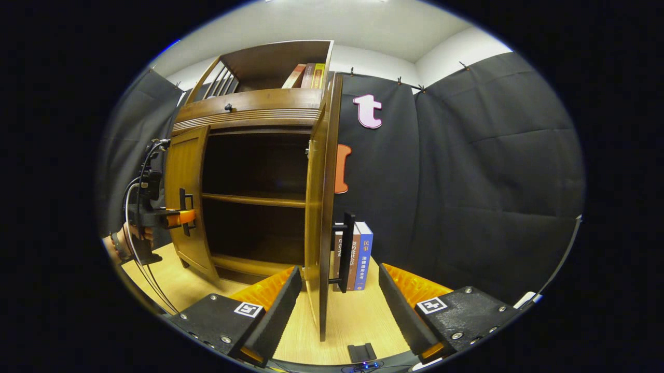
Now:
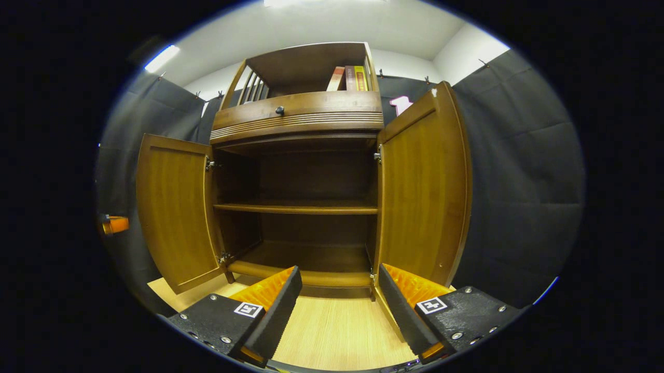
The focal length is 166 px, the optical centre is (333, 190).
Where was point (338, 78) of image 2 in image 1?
[296, 75]
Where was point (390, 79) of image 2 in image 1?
[360, 77]
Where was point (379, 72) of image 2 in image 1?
[350, 70]
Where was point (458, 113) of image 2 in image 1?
[336, 102]
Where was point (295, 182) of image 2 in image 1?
[247, 174]
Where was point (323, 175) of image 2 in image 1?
[273, 168]
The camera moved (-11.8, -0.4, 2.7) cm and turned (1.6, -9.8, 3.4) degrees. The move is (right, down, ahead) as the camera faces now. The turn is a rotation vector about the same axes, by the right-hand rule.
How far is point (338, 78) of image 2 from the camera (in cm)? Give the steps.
Same point in image 1: (296, 75)
Lens distortion: too large to triangulate
Depth by eye ≈ 57.1 cm
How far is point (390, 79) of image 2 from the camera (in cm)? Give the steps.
Same point in image 1: (360, 77)
Lens distortion: too large to triangulate
Depth by eye ≈ 94.0 cm
